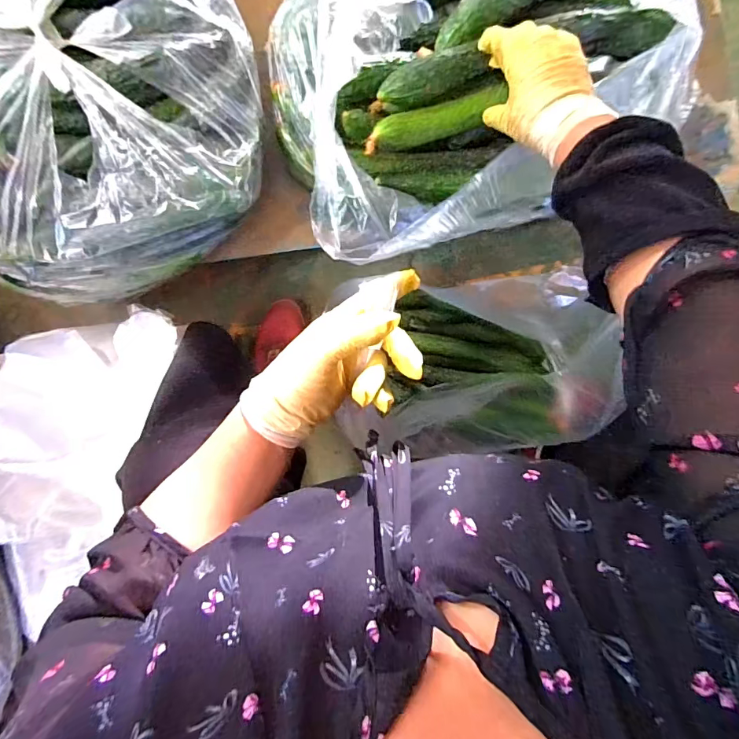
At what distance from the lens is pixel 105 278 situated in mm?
519

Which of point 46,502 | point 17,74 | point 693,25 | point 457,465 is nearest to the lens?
point 457,465

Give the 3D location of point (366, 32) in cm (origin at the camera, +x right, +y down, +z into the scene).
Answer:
(-0.3, -34.9, 45.3)

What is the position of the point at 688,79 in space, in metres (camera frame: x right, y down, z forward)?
(0.356, -0.324, 0.489)

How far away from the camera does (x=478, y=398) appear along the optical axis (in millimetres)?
632

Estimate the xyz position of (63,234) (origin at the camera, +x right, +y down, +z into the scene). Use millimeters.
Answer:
(-329, -145, 470)

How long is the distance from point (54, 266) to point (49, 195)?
0.075 metres

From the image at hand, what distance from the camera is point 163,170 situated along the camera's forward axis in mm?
482

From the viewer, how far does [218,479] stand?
314mm

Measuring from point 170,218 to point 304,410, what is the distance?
31.6 centimetres

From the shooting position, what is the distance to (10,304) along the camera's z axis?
2.632 feet

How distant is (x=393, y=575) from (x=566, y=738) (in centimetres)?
9.3

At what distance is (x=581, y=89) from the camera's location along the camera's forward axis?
0.398 meters

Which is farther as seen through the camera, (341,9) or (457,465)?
(341,9)

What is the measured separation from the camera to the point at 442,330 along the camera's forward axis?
0.713 meters

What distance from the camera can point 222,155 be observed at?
20.21 inches

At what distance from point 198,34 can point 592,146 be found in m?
0.452

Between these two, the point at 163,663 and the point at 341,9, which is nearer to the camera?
the point at 163,663

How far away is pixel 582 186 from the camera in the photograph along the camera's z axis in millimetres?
360

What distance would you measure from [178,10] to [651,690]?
694 millimetres

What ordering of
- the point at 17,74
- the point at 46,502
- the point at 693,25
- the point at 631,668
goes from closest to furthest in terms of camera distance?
the point at 631,668 → the point at 17,74 → the point at 693,25 → the point at 46,502

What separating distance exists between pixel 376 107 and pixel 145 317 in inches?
15.13

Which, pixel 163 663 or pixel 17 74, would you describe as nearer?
pixel 163 663
